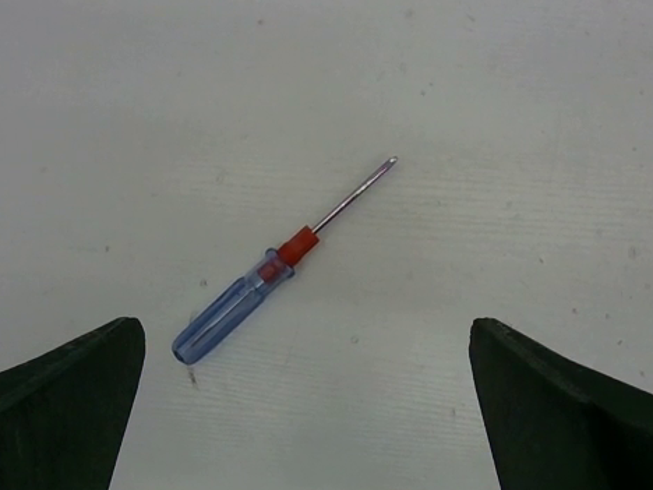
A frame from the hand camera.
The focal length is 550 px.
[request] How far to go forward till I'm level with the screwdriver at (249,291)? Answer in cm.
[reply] 9.6 cm
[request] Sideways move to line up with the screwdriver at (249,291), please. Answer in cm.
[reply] 3.5 cm to the left
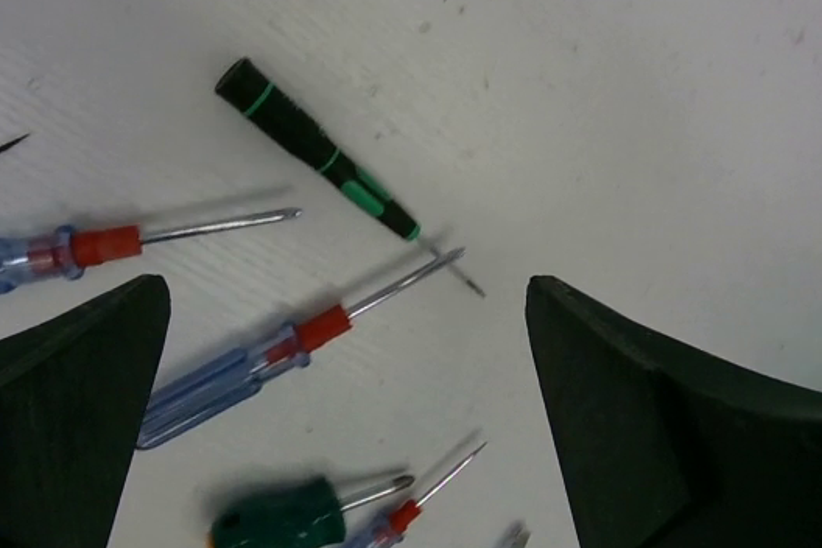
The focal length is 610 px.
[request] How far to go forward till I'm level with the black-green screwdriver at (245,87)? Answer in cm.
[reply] 8.9 cm
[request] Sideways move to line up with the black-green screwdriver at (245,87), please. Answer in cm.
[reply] 3.7 cm to the left
